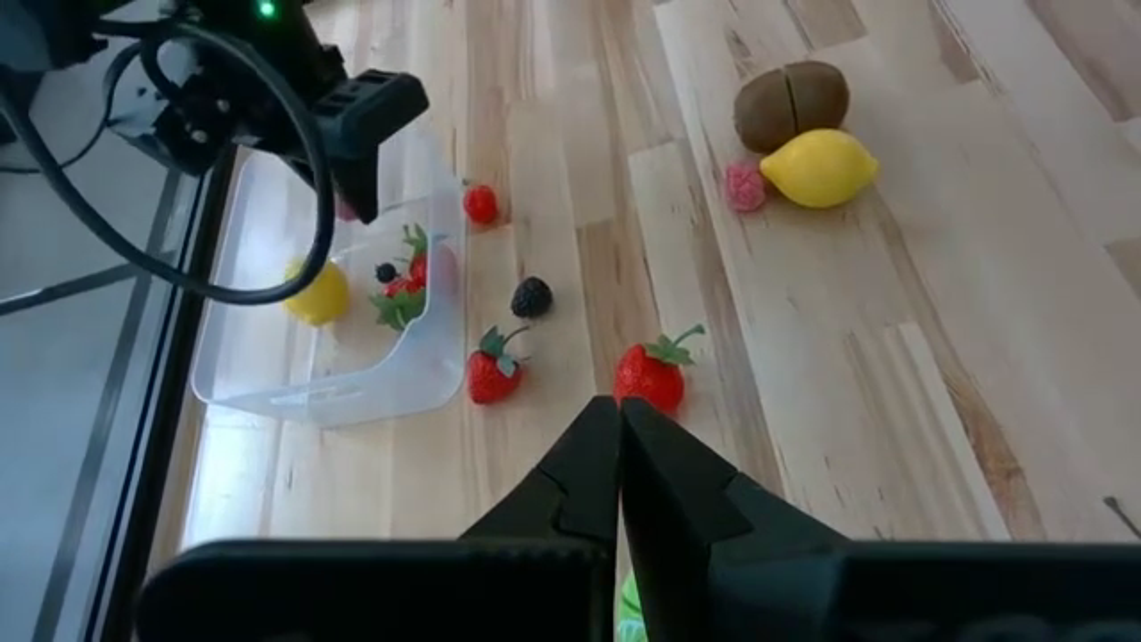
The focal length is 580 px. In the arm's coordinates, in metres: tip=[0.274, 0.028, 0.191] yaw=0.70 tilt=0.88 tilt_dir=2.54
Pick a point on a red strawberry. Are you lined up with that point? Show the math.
Red strawberry: at (494, 371)
Where the gripper would land if lowered vertically: (725, 548)
Gap right in the picture ~ -0.117 m
Gap up in the picture ~ 0.099 m
Picture right, in the arm's axes = (cos(yaw), sin(yaw)) = (cos(0.70), sin(0.70)) = (0.765, 0.644)
Picture up, in the arm's axes = (-sin(yaw), cos(yaw)) = (-0.644, 0.765)
Move = gap right * picture right + gap up * picture up = -0.117 * (0.765, 0.644) + 0.099 * (-0.644, 0.765) = (-0.153, 0.000) m
Goal = tip + move = (0.274, 0.028) + (-0.153, 0.000) = (0.121, 0.028) m
Distance to move = sqrt((-0.153)**2 + 0.000**2) = 0.153 m
Lined up (within 0.02 m)? 0.153 >= 0.02, so no
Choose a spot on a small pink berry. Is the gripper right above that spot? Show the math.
Small pink berry: at (744, 184)
Where the gripper would land if lowered vertically: (725, 548)
Gap right in the picture ~ 0.036 m
Gap up in the picture ~ 0.198 m
Picture right, in the arm's axes = (cos(yaw), sin(yaw)) = (cos(0.70), sin(0.70)) = (0.765, 0.644)
Picture up, in the arm's axes = (-sin(yaw), cos(yaw)) = (-0.644, 0.765)
Move = gap right * picture right + gap up * picture up = 0.036 * (0.765, 0.644) + 0.198 * (-0.644, 0.765) = (-0.100, 0.175) m
Goal = tip + move = (0.274, 0.028) + (-0.100, 0.175) = (0.174, 0.203) m
Distance to move = sqrt((-0.100)**2 + 0.175**2) = 0.202 m
Lined up (within 0.02 m)? 0.202 >= 0.02, so no
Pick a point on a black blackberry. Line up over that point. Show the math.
Black blackberry: at (532, 296)
Where the gripper would land if lowered vertically: (725, 548)
Gap right in the picture ~ -0.095 m
Gap up in the picture ~ 0.144 m
Picture right, in the arm's axes = (cos(yaw), sin(yaw)) = (cos(0.70), sin(0.70)) = (0.765, 0.644)
Picture up, in the arm's axes = (-sin(yaw), cos(yaw)) = (-0.644, 0.765)
Move = gap right * picture right + gap up * picture up = -0.095 * (0.765, 0.644) + 0.144 * (-0.644, 0.765) = (-0.165, 0.049) m
Goal = tip + move = (0.274, 0.028) + (-0.165, 0.049) = (0.109, 0.077) m
Distance to move = sqrt((-0.165)**2 + 0.049**2) = 0.172 m
Lined up already (within 0.02 m)? 0.172 >= 0.02, so no
